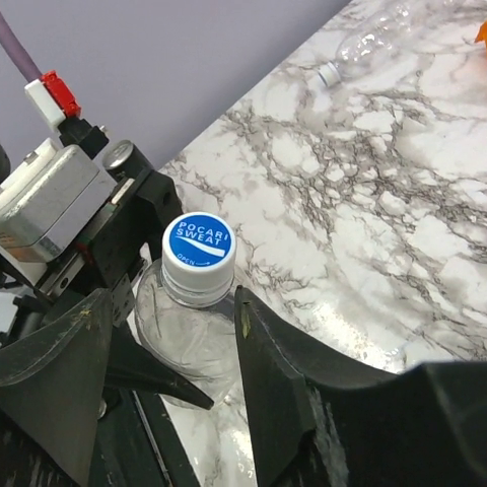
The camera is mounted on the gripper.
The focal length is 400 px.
Width of the white cap seen at (200,244) please.
Options: 4.5 cm | 2.8 cm
2.8 cm
How long is the white cap seen at (200,244) please?
Options: 7.6 cm | 3.9 cm
3.9 cm
What's the depth to the white cap seen at (200,244)?
Options: 7.7 cm | 15.5 cm | 31.2 cm
15.5 cm
